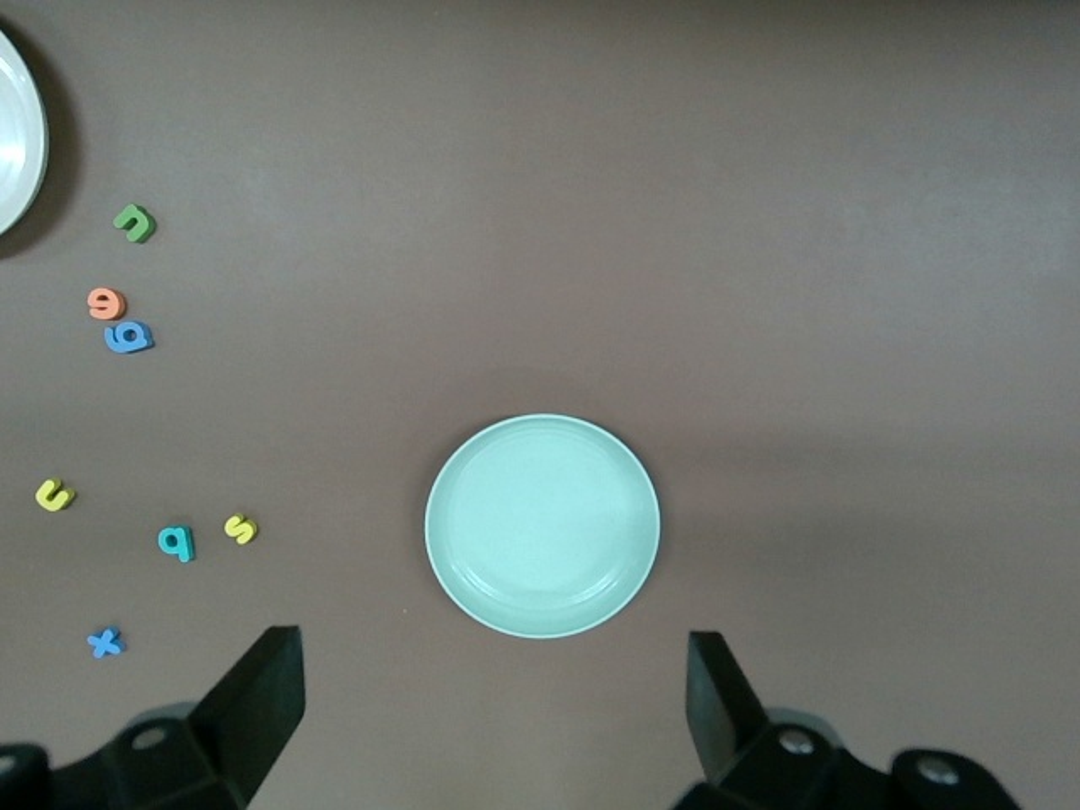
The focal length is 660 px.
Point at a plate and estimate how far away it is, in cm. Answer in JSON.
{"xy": [542, 527], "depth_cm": 57.1}
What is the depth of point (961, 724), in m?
0.61
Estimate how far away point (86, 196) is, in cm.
52.3
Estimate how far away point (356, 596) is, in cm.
58.5
